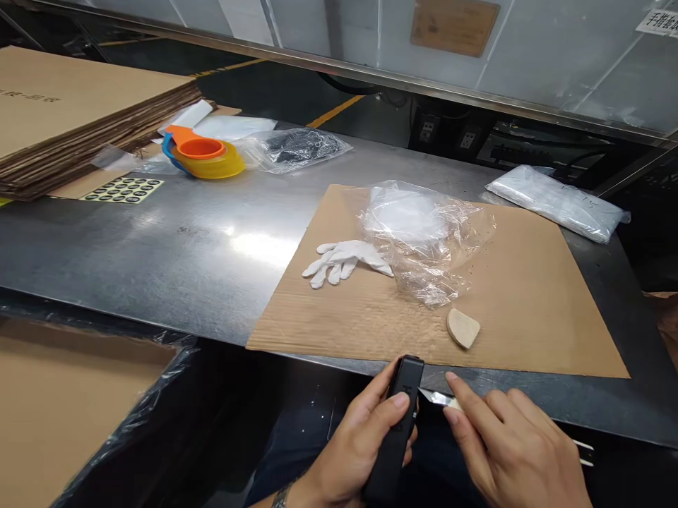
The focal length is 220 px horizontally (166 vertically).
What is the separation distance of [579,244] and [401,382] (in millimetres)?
541

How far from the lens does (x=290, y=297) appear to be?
37.2 cm

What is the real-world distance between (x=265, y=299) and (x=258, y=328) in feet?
0.175

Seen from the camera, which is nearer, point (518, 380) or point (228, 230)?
point (518, 380)

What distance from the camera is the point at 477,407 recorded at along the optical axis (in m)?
0.163

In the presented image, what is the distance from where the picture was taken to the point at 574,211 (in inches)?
15.31

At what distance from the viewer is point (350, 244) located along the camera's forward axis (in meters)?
0.392

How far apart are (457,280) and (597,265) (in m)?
0.348

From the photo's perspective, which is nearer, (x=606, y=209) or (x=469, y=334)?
(x=469, y=334)

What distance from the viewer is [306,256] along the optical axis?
0.411 m

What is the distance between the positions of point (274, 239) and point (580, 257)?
2.037 feet

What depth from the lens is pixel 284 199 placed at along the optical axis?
1.670 feet

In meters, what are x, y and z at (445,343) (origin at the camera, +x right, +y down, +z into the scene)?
(0.152, 0.172, 0.297)

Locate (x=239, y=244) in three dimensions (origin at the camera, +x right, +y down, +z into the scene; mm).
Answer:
(-161, -22, 443)

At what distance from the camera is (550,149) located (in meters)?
1.204

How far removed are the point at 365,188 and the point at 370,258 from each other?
24.4cm

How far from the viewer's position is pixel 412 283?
13.47 inches

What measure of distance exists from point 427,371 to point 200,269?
1.295 feet

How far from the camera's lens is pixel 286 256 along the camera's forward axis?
1.367 ft

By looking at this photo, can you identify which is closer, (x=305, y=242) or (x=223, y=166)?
(x=305, y=242)

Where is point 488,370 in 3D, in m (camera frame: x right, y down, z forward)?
(0.203, 0.216, 0.269)
